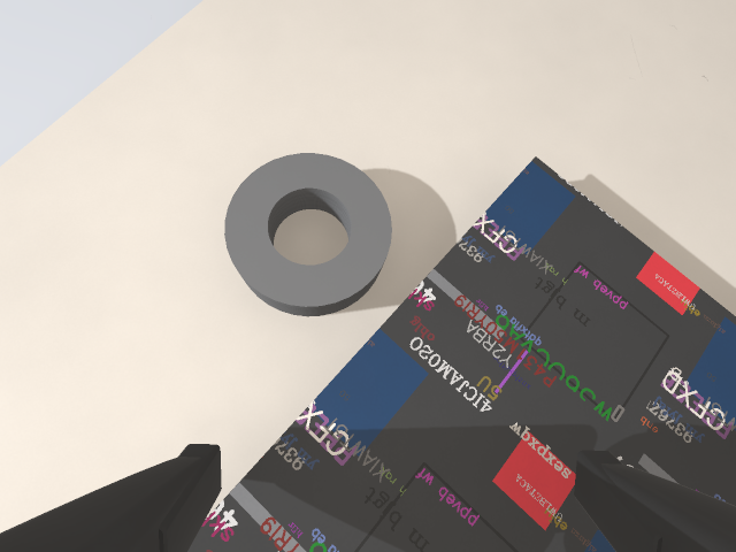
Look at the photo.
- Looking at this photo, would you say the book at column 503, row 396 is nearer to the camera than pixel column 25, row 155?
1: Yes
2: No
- 1
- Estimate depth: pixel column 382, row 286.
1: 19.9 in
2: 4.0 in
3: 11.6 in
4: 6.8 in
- 4
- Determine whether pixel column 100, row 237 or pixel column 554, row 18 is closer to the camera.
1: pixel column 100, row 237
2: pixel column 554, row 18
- 1
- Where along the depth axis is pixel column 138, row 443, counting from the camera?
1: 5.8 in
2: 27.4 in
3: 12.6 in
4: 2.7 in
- 1
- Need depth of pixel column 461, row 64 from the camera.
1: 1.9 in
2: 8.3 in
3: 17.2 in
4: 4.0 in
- 2
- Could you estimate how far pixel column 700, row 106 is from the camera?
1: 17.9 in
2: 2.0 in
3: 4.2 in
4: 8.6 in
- 4
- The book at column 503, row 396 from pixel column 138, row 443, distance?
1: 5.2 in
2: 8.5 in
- 1
